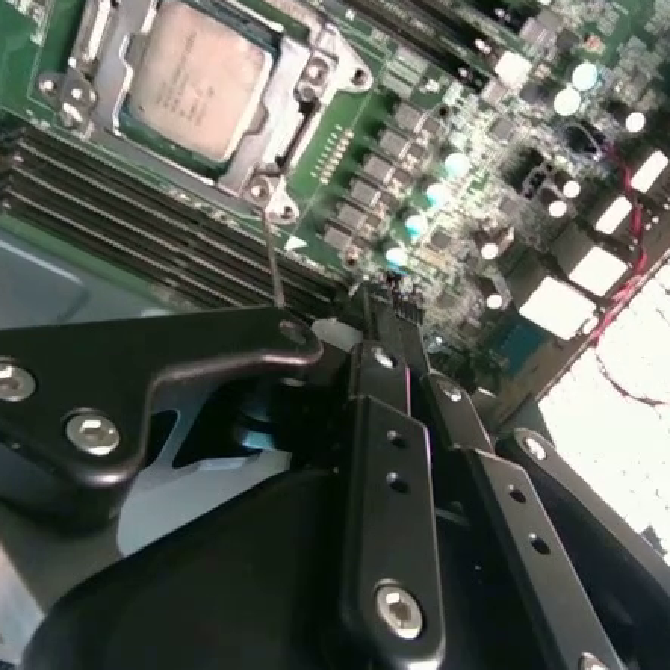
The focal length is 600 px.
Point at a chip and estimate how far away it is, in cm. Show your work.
Pixel: (203, 76)
Edge pixels: (144, 55), (256, 112)
Apparent size = sqrt((256 - 144)^2 + (112 - 55)^2) = 126 px
True size ≈ 4.1 cm
Depth = focal length * true size / apparent size = 600 * 4.1 / 126 = 19.5 cm
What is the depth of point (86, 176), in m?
0.23
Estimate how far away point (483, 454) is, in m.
0.10
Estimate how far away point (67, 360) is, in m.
0.08
